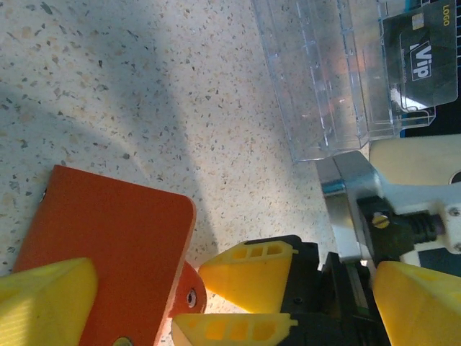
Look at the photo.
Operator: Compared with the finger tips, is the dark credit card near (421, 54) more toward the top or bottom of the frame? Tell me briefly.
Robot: The dark credit card near (421, 54) is closer to the top edge than the finger tips.
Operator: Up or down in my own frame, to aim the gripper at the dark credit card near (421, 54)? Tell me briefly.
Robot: Move up.
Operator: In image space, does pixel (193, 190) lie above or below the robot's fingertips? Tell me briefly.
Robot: In the frame, pixel (193, 190) is above the robot's fingertips.
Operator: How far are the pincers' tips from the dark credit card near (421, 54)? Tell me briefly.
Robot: My estimate: 257 millimetres.
